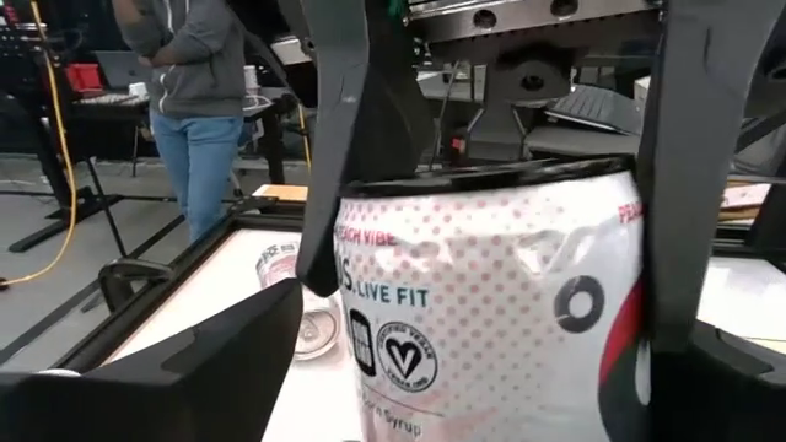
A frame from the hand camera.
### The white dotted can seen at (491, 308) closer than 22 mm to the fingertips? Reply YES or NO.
NO

